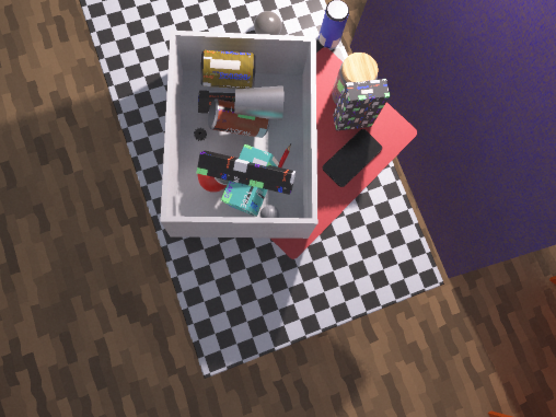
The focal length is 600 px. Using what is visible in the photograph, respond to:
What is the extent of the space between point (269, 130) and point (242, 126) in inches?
4.37

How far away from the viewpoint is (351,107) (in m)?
1.26

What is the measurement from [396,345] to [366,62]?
1.13 m

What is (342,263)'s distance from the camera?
52.53 inches

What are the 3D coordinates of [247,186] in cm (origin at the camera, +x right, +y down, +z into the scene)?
(-6.0, -4.4, 121.9)

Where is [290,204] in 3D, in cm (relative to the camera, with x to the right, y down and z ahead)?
(2.8, -1.0, 135.1)

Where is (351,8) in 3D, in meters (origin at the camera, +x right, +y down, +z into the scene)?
(0.289, -0.784, 2.336)

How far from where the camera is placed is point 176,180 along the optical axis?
52.30 inches

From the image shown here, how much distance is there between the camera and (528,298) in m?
2.13

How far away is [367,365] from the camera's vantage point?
204.6 cm

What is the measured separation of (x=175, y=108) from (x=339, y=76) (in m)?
0.36

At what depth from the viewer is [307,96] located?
1.31 m

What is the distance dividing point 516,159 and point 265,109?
2.084ft

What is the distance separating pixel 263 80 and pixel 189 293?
517 mm

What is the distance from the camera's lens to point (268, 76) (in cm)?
141.5

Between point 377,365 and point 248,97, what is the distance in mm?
1179

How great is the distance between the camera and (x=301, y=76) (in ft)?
4.66

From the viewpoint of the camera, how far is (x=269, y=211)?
4.267 ft

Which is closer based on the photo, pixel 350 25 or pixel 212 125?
pixel 212 125
